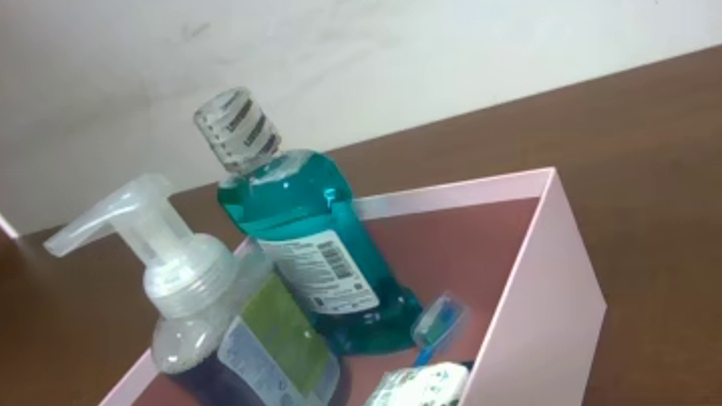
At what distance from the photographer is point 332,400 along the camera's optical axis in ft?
1.200

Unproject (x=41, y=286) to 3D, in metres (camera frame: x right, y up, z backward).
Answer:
(-0.373, -0.100, -0.817)

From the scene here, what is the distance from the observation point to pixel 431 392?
305 mm

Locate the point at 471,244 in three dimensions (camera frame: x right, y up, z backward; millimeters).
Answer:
(61, -22, -350)

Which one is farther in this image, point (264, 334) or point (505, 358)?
point (264, 334)

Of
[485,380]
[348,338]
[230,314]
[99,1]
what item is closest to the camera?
[485,380]

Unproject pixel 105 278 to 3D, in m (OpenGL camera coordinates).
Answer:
(-0.273, -0.083, -0.743)

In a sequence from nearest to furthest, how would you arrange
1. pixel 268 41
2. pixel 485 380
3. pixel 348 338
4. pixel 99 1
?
pixel 485 380 → pixel 348 338 → pixel 268 41 → pixel 99 1

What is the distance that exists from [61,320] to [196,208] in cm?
18.8

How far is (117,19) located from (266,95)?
182mm

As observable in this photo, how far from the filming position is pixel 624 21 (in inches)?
21.98

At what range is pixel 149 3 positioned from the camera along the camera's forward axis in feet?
2.427

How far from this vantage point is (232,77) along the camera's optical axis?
0.755m

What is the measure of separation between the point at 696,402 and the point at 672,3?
392 millimetres

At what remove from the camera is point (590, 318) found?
0.319 metres

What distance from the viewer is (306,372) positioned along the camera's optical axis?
0.350 metres

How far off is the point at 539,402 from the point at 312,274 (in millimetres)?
155

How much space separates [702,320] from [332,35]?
480 millimetres

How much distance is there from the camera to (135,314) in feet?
2.042

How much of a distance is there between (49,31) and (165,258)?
61.0cm

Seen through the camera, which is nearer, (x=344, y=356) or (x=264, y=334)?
(x=264, y=334)

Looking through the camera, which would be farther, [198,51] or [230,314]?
[198,51]

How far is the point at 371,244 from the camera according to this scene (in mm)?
365
